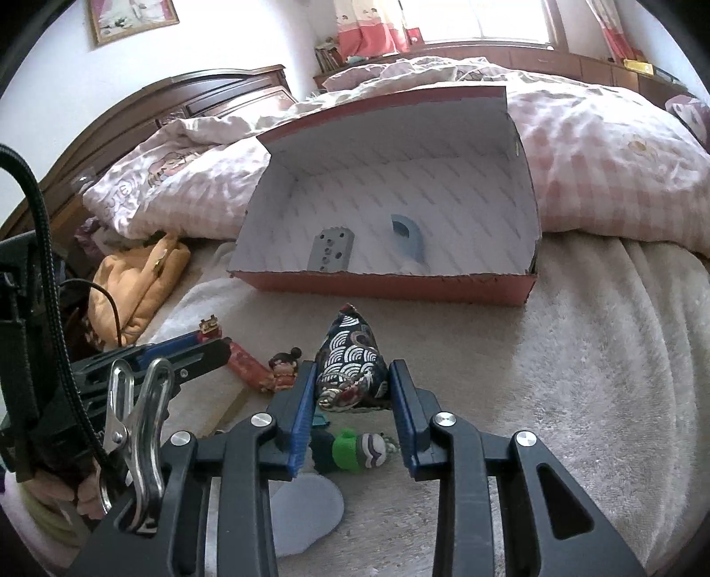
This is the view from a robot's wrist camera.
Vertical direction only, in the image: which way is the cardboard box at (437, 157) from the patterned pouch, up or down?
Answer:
up
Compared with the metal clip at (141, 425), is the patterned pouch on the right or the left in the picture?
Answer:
right
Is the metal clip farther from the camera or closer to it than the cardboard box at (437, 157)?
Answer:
closer
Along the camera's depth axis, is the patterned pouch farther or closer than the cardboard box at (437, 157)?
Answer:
closer
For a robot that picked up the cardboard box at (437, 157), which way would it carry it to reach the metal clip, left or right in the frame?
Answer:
left
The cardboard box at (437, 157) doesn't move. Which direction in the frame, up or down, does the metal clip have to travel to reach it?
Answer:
up
